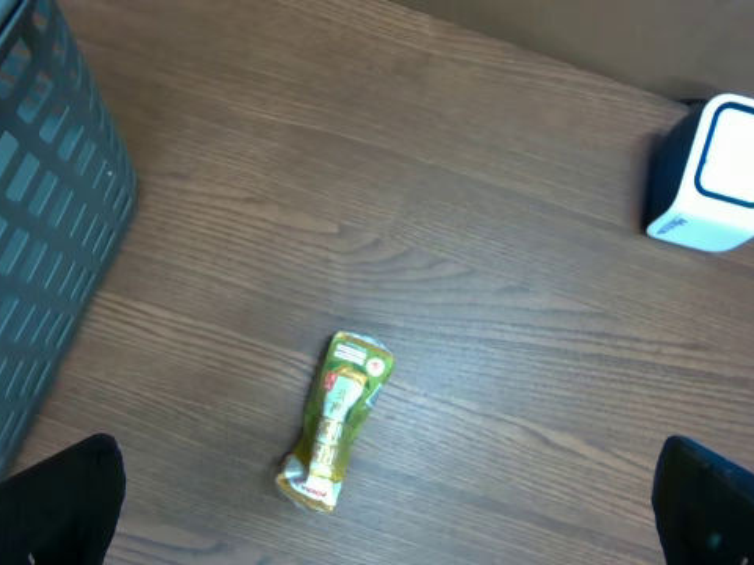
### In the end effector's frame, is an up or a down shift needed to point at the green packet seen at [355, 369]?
down

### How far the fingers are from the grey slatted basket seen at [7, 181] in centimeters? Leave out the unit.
25.8

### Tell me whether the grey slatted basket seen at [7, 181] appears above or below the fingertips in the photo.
above

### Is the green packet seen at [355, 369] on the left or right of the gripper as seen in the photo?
left

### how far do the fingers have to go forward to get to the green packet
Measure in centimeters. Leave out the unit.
25.8

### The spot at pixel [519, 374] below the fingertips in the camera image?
no

